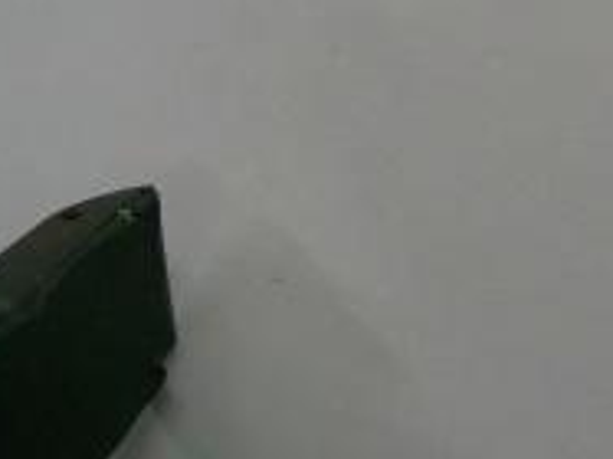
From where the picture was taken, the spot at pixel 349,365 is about 0.097 m away.
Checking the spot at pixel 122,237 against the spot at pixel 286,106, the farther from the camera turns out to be the spot at pixel 286,106.
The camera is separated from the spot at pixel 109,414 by 0.079 m.
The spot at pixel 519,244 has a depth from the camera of 0.099 m.
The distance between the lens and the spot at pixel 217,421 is 0.098 m.
